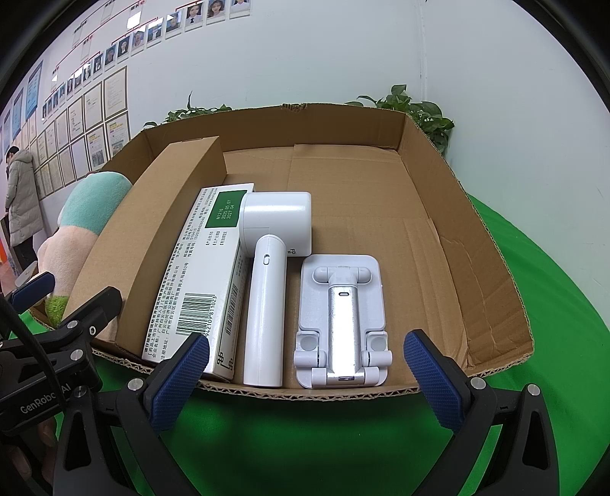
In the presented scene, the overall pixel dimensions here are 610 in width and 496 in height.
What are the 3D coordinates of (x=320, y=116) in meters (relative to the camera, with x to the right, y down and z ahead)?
(0.023, -0.219, 0.291)

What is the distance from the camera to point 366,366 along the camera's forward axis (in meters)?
0.139

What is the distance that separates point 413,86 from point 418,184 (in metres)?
0.980

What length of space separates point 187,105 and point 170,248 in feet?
3.851

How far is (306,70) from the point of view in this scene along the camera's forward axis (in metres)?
0.795

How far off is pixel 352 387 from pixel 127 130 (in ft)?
5.289

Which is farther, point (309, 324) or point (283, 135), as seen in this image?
point (283, 135)

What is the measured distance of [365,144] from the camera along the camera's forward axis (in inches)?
12.67

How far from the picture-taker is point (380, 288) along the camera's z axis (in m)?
0.177

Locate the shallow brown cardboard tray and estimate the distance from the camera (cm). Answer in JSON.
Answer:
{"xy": [476, 243], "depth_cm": 15.6}

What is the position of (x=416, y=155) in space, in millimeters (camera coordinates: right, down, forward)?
(148, -148, 263)

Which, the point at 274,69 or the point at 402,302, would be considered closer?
the point at 402,302

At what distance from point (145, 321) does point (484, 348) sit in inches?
10.00

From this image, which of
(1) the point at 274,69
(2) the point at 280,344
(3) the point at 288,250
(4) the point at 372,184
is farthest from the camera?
(1) the point at 274,69

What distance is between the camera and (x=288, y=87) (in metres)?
0.852

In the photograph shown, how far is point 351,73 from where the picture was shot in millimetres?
786

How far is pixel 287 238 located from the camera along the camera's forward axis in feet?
0.573

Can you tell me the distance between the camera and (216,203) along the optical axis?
0.669ft
